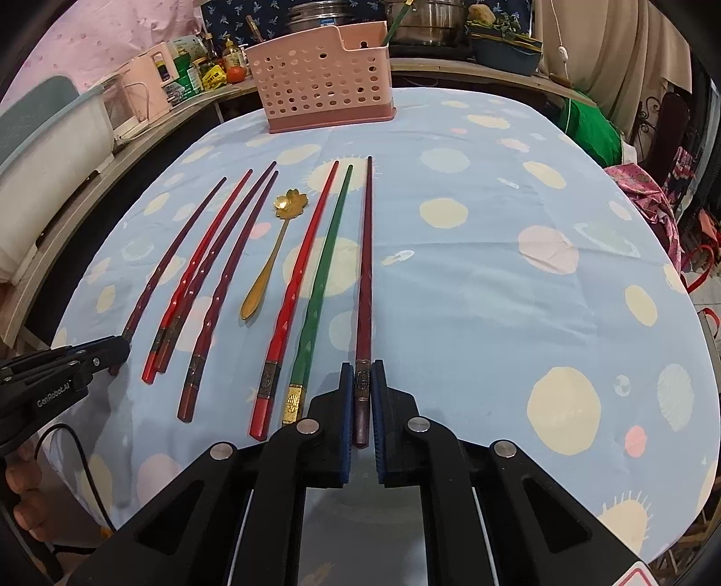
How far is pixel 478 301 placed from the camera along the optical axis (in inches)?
5.66

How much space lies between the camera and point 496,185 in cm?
20.1

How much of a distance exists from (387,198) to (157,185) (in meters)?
0.38

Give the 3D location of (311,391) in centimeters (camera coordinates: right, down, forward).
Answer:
(-2.4, 4.2, 12.8)

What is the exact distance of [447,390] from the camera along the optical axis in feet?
0.39

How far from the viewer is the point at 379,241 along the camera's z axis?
178mm

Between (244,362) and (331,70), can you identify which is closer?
(244,362)

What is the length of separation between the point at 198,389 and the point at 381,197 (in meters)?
0.18

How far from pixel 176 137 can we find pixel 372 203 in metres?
0.69

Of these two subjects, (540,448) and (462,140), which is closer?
(540,448)

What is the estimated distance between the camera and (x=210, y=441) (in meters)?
0.12

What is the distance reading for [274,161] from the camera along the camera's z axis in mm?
270

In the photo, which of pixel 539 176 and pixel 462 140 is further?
pixel 462 140

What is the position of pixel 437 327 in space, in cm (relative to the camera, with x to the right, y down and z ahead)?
(3.8, 1.2, 13.9)

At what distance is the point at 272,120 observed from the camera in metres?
0.33

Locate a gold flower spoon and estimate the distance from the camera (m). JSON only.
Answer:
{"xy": [290, 202], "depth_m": 0.206}

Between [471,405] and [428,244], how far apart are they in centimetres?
10.2

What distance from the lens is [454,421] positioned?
111mm

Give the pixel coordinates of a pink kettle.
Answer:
[149,76]
